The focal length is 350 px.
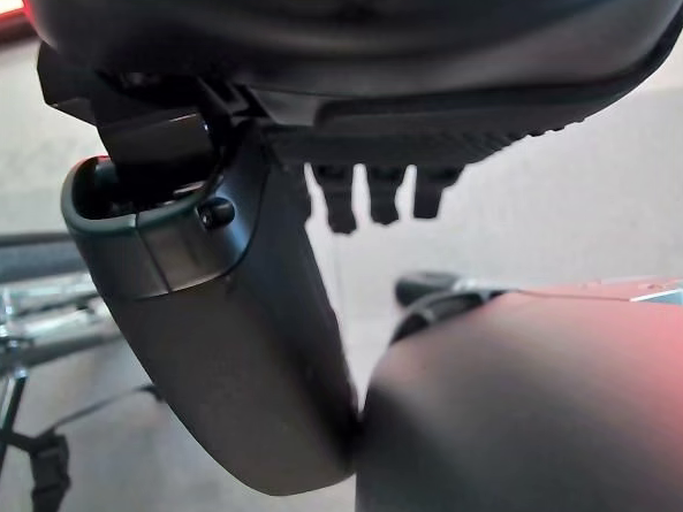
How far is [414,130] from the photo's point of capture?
6.3 centimetres

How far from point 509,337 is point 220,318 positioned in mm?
69

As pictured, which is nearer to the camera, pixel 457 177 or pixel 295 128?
pixel 295 128

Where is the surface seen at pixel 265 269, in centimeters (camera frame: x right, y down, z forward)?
(-1.4, 0.3, 6.6)

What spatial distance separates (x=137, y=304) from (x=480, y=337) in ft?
0.273

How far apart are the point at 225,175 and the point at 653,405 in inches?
3.40

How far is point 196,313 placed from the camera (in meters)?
0.065

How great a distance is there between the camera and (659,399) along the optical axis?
2.38 inches

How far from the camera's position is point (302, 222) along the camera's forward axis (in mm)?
76

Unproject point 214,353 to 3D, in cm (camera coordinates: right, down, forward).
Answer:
(-2.6, 2.0, 7.0)

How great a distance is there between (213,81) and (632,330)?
95 mm

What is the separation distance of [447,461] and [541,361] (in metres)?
0.034

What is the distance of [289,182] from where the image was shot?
0.070 meters

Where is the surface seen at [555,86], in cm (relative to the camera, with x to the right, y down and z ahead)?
(3.4, -2.6, 5.5)

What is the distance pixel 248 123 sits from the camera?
0.063m

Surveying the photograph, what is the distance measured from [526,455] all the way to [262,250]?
2.79 inches

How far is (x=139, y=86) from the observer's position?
2.24 inches

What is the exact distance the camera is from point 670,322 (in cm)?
7.4

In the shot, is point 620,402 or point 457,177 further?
point 457,177

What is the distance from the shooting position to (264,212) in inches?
2.51
